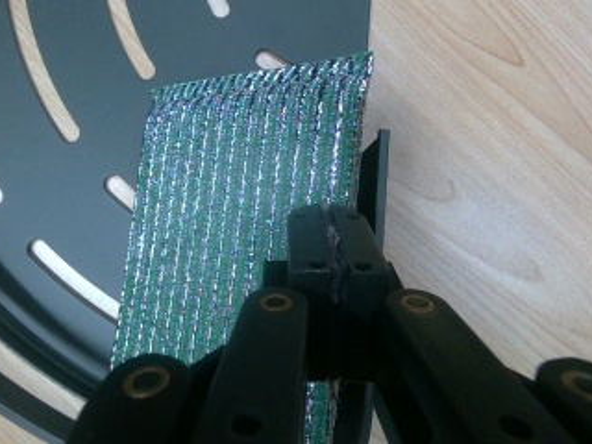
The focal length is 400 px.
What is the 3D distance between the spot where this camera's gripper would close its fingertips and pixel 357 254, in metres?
0.03

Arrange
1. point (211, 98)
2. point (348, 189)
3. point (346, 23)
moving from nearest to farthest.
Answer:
point (348, 189) < point (211, 98) < point (346, 23)

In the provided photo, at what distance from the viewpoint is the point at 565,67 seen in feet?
0.58

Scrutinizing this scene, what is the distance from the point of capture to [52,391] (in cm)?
15.9

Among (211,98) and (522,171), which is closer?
(211,98)

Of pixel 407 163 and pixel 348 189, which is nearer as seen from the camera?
pixel 348 189

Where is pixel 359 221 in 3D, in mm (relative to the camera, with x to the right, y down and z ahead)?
(16, 0, 101)

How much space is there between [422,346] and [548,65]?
0.17 meters

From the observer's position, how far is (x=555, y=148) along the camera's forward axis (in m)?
0.17

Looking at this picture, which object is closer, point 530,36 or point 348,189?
point 348,189

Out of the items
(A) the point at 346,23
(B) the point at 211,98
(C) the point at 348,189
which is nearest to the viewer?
(C) the point at 348,189

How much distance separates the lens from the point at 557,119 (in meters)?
0.17

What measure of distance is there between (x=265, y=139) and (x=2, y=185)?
0.370ft

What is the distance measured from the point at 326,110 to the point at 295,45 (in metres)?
0.06

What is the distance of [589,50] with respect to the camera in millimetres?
177

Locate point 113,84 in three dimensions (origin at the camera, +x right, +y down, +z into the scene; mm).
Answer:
(-76, -57, 164)

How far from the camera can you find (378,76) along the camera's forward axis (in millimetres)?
171

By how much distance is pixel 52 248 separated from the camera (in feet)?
0.52

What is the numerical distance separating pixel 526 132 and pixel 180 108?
0.14 m

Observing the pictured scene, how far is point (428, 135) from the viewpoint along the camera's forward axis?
172 mm

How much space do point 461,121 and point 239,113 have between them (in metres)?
0.10

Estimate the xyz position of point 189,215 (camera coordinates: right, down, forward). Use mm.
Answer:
(-39, -2, 146)

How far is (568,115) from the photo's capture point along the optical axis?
0.576 feet

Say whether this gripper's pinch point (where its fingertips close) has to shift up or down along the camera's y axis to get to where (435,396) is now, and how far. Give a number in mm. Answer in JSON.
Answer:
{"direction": "down", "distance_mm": 17}

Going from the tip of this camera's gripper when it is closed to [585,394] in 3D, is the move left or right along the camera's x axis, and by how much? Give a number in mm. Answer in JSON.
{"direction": "right", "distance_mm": 34}

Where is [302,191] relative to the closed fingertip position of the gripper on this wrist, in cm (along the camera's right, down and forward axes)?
(-0.3, -1.6, 1.4)
